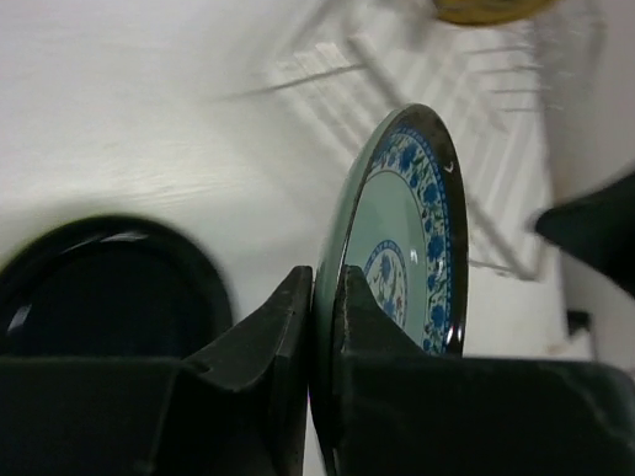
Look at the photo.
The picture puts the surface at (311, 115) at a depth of 15.6 inches.
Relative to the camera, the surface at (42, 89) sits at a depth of 10.5 inches.
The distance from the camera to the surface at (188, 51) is 12.8 inches.
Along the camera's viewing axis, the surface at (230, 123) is 13.6 inches out.
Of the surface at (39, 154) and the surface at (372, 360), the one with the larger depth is the surface at (39, 154).
